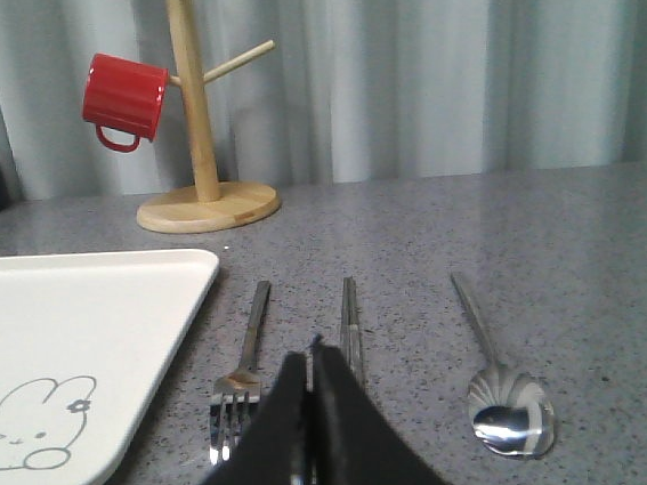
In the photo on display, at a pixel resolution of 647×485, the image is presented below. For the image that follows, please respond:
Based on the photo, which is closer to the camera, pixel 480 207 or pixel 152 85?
pixel 152 85

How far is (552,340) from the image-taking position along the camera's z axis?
32.4 cm

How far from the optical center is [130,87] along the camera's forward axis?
503mm

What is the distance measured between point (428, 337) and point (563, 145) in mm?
433

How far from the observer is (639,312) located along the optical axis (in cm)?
34.8

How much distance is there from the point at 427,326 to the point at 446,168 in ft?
1.214

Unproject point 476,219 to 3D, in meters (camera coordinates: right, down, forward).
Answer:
(0.139, -0.021, 0.519)

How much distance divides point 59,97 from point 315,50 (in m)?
0.310

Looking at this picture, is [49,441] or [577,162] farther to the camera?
[577,162]

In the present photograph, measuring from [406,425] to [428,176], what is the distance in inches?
17.97

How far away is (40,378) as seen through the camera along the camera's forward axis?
315 millimetres

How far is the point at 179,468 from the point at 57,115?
55.7 centimetres

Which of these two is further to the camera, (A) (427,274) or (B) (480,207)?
(B) (480,207)

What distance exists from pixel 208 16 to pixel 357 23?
166 millimetres

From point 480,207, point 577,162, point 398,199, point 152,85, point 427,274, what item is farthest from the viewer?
point 577,162

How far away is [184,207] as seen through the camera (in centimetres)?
57.6

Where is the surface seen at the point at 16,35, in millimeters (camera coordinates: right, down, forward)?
(-347, -234, 628)

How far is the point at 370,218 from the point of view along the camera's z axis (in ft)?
1.777

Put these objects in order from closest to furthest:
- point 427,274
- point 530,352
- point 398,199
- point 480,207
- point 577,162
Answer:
point 530,352, point 427,274, point 480,207, point 398,199, point 577,162

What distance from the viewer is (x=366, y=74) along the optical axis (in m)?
0.632

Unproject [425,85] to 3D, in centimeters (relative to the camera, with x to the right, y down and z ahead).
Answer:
(11.6, -18.0, 64.6)

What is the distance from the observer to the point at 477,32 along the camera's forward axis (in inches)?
24.38

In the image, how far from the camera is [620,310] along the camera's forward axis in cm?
35.1
